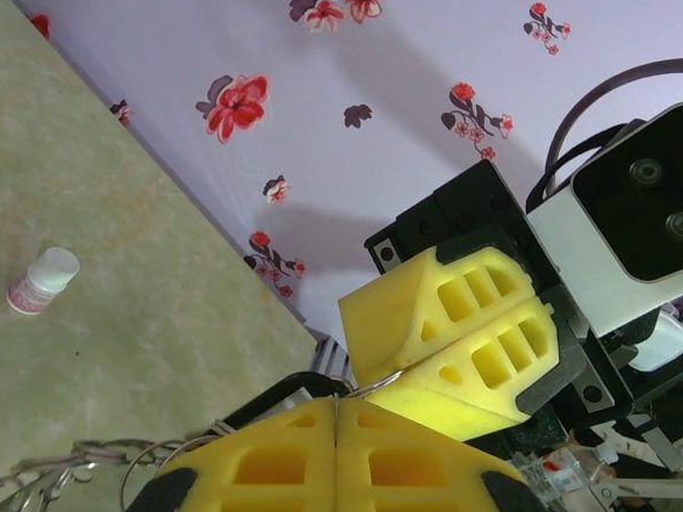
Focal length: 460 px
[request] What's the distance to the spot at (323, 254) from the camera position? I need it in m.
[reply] Close to 0.726 m.
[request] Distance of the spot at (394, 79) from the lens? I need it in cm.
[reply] Roughly 65.0 cm from the viewpoint.
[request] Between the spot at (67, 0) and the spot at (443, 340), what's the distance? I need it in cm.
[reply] Around 81.4 cm, point to point.
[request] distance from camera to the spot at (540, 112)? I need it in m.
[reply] Looks like 0.643 m.
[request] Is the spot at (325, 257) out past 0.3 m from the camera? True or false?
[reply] True
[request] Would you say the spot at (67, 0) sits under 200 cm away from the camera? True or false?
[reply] True
